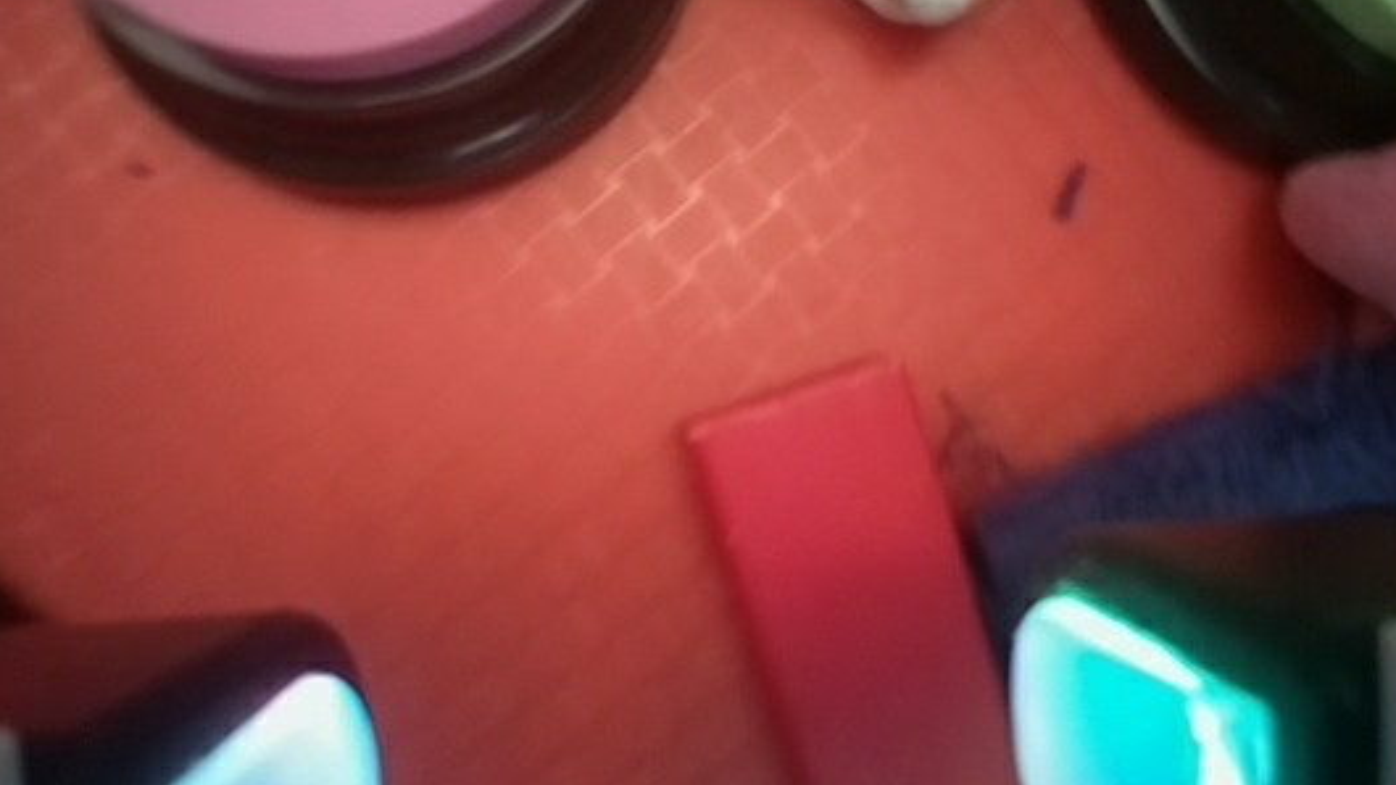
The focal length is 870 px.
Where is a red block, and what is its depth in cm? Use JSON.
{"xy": [862, 691], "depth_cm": 10.8}
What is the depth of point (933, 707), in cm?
10.8
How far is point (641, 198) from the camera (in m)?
0.123
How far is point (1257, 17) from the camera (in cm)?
11.2
